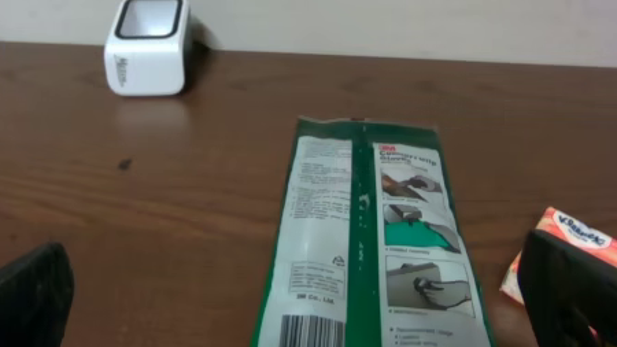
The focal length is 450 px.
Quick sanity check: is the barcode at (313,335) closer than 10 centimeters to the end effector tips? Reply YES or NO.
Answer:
NO.
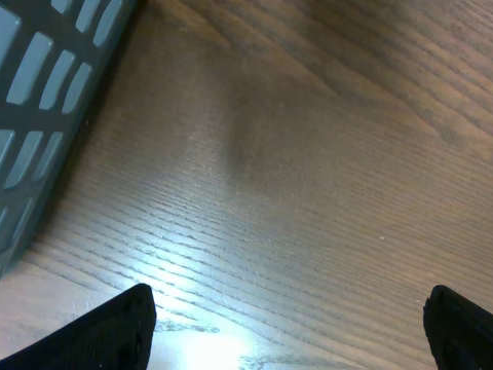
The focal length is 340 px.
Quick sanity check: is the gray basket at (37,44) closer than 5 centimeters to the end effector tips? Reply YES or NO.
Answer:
NO.
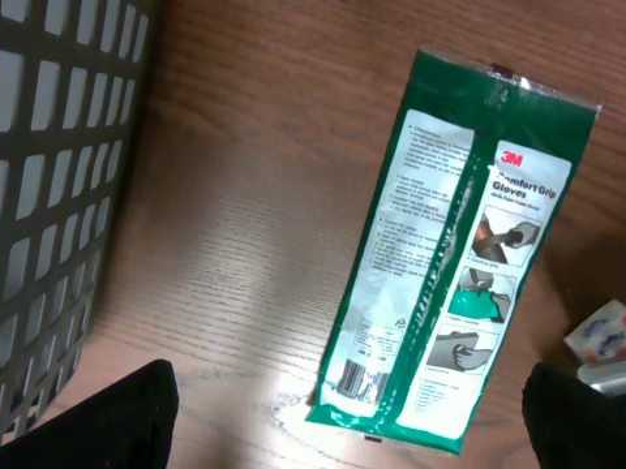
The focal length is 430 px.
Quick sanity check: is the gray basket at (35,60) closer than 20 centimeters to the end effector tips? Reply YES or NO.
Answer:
YES.
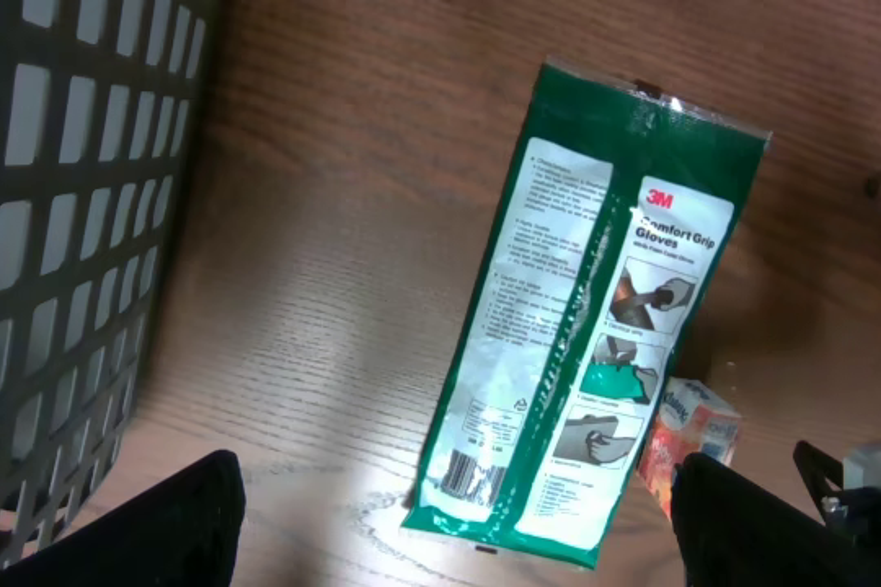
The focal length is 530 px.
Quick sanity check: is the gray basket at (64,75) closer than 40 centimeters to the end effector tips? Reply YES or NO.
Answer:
YES.
